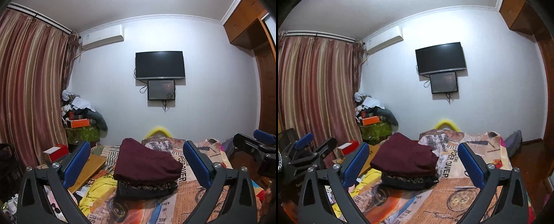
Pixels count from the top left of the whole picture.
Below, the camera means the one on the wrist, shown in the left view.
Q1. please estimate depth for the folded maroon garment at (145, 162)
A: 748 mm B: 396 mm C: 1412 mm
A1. B

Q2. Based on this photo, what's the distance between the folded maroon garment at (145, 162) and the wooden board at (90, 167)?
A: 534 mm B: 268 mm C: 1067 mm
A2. A

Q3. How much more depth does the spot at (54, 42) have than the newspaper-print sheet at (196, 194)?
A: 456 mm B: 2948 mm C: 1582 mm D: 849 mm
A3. D

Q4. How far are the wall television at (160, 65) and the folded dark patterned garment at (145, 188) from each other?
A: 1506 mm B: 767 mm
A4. A

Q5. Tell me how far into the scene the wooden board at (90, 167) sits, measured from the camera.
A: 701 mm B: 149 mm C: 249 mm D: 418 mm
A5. A

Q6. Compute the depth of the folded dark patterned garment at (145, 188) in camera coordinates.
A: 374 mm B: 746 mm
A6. A

